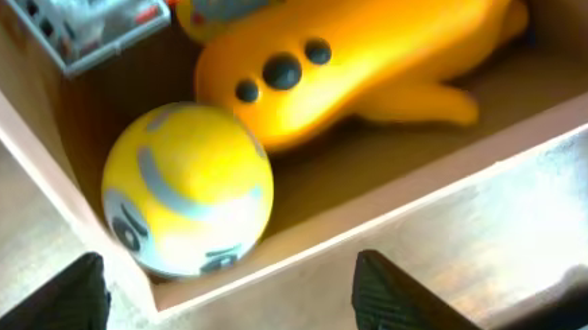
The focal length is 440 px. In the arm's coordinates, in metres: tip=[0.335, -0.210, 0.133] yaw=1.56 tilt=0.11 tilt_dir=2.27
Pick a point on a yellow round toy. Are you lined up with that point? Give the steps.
Yellow round toy: pixel (186, 181)
Spot straight below the gripper: (221, 184)
Gap right in the picture: about -0.011 m
Gap up in the picture: about 0.002 m
Picture right, in the arm's axes = (cos(yaw), sin(yaw)) = (cos(1.56), sin(1.56)) = (0.011, 1.000)
Picture up, in the arm's axes = (-sin(yaw), cos(yaw)) = (-1.000, 0.011)
Move = gap right * picture right + gap up * picture up = -0.011 * (0.011, 1.000) + 0.002 * (-1.000, 0.011) = (-0.002, -0.011) m
Target = tip + move = (0.335, -0.210) + (-0.002, -0.011) = (0.333, -0.221) m
Distance to move = sqrt((-0.002)^2 + (-0.011)^2) = 0.011 m
Lined up (within 0.02 m)? 0.011 < 0.02, so yes
